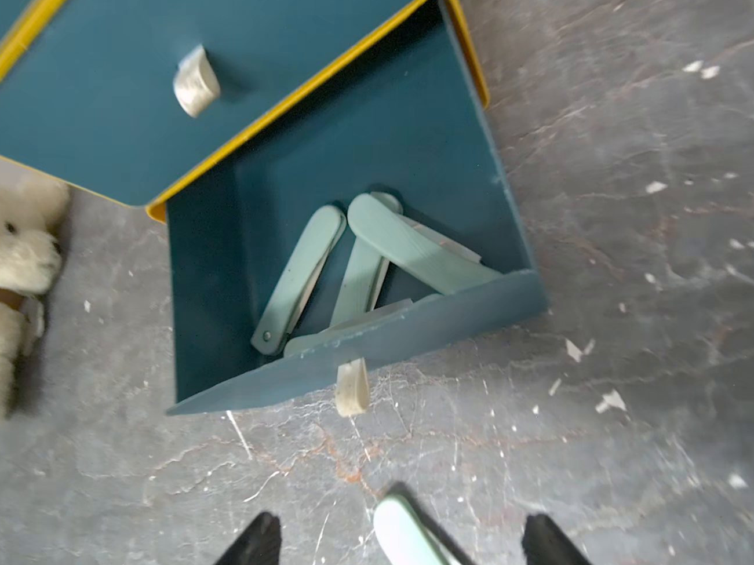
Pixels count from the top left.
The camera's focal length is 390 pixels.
To point straight at the drawer at <390, 129>, the robot's hand shifts in its camera picture up.
To reach the drawer at <390, 129>, the hand has to go left.
Looking down the gripper's axis, the fingertips are behind the drawer at <390, 129> by 195 mm.
